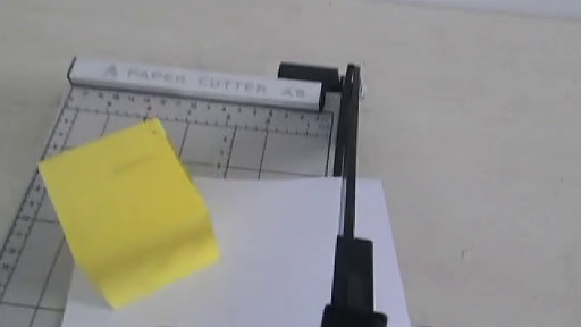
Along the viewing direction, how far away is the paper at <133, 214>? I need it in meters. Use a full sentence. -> Relative to the camera, the paper at <133, 214> sits at a depth of 0.251 meters.
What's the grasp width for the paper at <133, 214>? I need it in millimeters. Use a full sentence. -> The span of the paper at <133, 214> from edge to edge is 60 millimeters.
